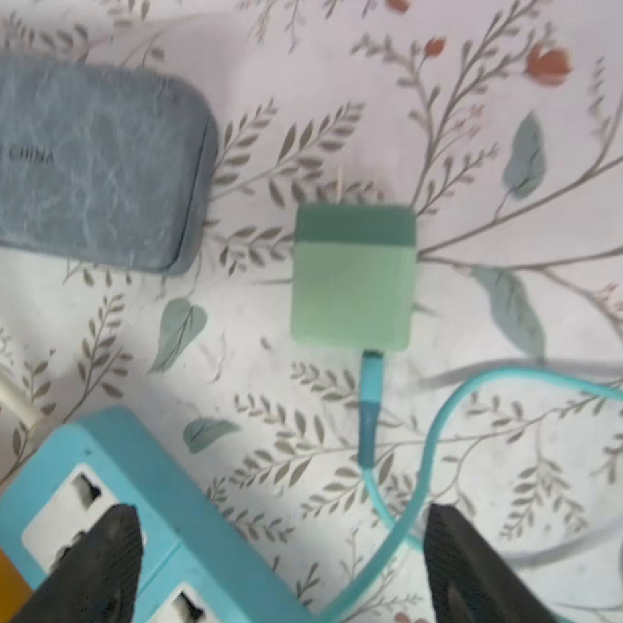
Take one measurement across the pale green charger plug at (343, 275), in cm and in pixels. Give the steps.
Real size ≈ 4.0 cm
Opposite edges: (293, 273), (414, 280)
Apparent size = sqrt((414 - 293)^2 + (280 - 273)^2) = 121 px
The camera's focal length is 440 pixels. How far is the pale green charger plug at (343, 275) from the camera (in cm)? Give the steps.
Distance = focal length * real size / apparent size = 440 * 4.0 / 121 = 14.5 cm
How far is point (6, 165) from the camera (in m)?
0.167
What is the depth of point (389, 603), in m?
0.162
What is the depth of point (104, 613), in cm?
8.0
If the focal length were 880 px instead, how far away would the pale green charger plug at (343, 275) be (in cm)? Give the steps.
Distance = focal length * real size / apparent size = 880 * 4.0 / 121 = 29.1 cm
